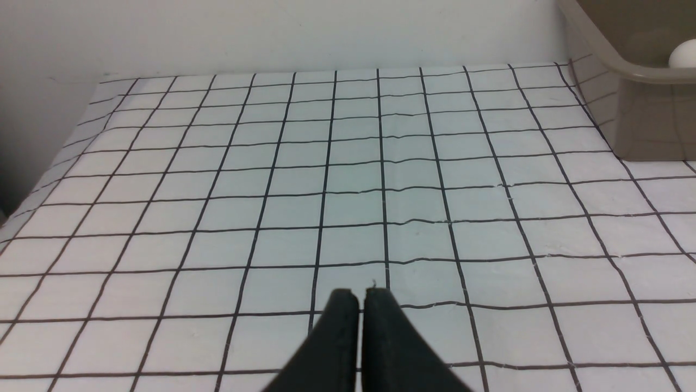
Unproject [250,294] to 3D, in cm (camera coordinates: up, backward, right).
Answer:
(-5.8, -30.7, -6.2)

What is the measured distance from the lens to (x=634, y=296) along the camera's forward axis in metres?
0.289

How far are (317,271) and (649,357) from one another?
19.1 cm

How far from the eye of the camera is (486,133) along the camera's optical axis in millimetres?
438

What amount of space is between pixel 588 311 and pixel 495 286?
52 mm

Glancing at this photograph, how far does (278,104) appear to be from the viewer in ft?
1.652

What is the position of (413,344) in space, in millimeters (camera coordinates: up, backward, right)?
(-26, -88, 11)

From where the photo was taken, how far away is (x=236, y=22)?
530 mm

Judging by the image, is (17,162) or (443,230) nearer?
(443,230)

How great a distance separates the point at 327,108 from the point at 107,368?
0.308m

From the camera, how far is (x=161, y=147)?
1.476 ft

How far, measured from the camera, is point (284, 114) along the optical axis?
0.487m

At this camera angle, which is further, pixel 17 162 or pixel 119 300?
pixel 17 162

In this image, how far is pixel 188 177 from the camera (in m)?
0.410

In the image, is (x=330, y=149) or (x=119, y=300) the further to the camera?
(x=330, y=149)

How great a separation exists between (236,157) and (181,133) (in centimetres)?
7.5

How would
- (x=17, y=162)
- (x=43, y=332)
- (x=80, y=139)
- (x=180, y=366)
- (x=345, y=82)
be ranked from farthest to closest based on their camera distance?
(x=17, y=162) → (x=345, y=82) → (x=80, y=139) → (x=43, y=332) → (x=180, y=366)

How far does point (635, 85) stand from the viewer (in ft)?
1.122

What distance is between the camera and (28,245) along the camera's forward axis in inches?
13.94

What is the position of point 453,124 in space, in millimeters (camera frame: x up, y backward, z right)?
(71, -451, 95)

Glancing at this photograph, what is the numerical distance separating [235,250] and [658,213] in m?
0.294

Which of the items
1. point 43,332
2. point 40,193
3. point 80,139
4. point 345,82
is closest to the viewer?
point 43,332

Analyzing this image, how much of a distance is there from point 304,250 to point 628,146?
0.849ft
